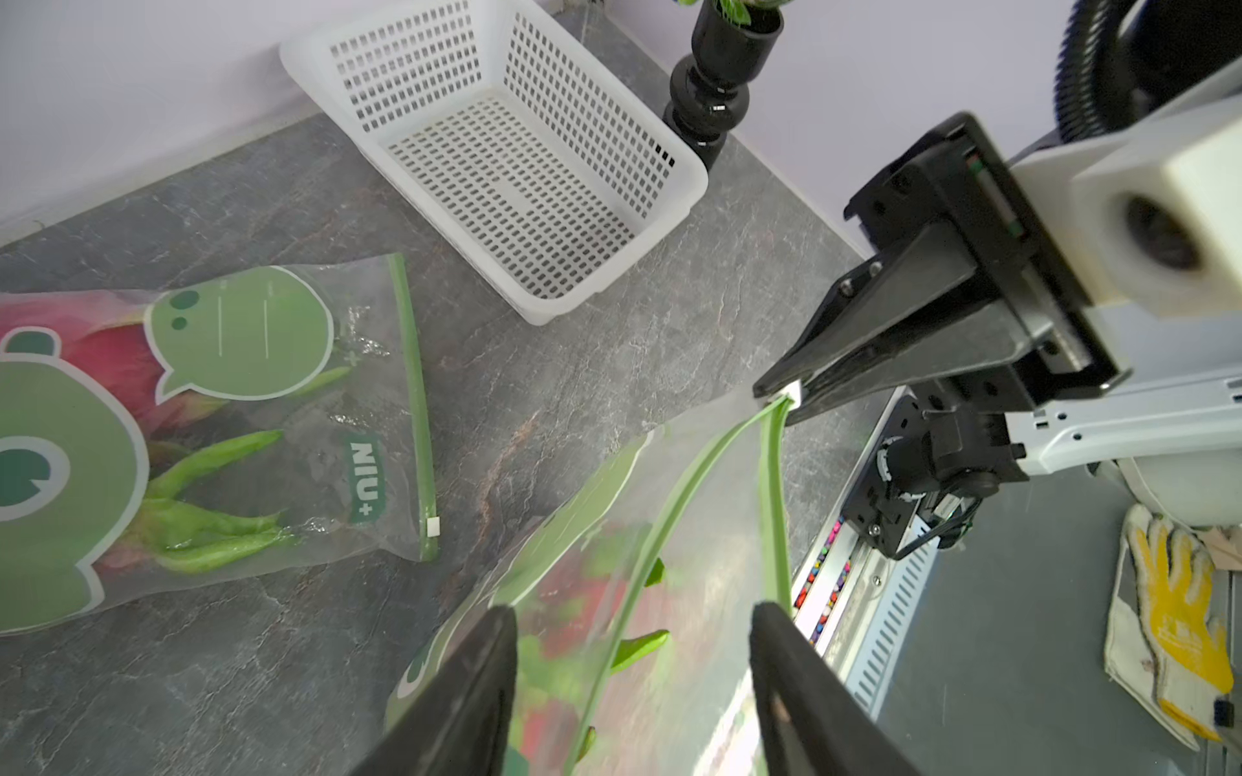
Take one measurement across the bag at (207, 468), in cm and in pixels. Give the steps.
True size ≈ 19.9 cm
Endpoints: (188, 288), (219, 580)
Size in the image = √((219 - 188)² + (580 - 288)²) = 294 px
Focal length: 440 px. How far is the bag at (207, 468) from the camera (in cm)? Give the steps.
Distance = focal length × true size / size in the image = 440 × 19.9 / 294 = 29.8 cm
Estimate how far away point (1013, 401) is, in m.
0.156
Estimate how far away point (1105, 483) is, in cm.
61.9
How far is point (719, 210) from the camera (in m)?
0.606
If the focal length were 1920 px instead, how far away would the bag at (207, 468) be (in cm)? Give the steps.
Distance = focal length × true size / size in the image = 1920 × 19.9 / 294 = 130.0 cm
